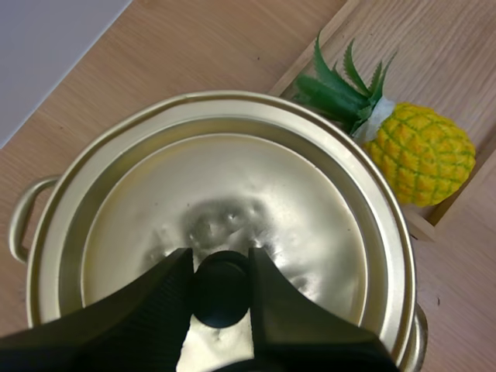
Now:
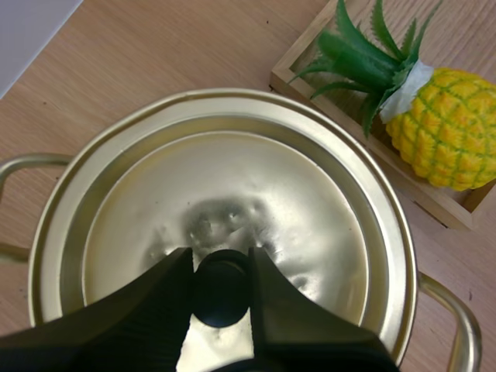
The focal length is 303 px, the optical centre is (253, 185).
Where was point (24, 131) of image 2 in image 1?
[42, 152]
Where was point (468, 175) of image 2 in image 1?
[425, 194]
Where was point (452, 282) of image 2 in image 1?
[422, 288]
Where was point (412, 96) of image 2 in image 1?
[377, 127]
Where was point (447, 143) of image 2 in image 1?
[406, 167]
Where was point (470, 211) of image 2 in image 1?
[433, 225]
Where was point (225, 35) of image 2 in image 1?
[221, 69]
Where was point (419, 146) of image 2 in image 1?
[384, 169]
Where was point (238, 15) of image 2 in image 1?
[232, 52]
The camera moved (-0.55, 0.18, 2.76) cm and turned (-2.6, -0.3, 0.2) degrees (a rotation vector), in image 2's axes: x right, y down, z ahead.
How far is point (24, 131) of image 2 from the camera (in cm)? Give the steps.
Match in image 1: (42, 152)
Lens distortion: small
Without the rotation = (42, 152) rotated by (2.6, 0.3, -0.2) degrees = (43, 139)
Disparity in x = 43 - 24 = 19 px
Pixels from centre = 43 - 253 = -210 px
Depth = (focal length * move right - pixels from centre * move ahead) / disparity = (303 * (-0.55) - (-210) * 2.76) / 19 = (-166.65 - (-579.6)) / 19 = 412.95 / 19 = 21.7 cm
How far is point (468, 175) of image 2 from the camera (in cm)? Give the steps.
Match in image 1: (425, 194)
Lens distortion: small
Without the rotation = (425, 194) rotated by (2.6, 0.3, -0.2) degrees = (427, 180)
Disparity in x = 427 - 468 = -41 px
Pixels from centre = 427 - 253 = 174 px
Depth = (focal length * move right - pixels from centre * move ahead) / disparity = (303 * (-0.55) - 174 * 2.76) / (-41) = (-166.65 - 480.24) / (-41) = -646.89 / (-41) = 15.8 cm
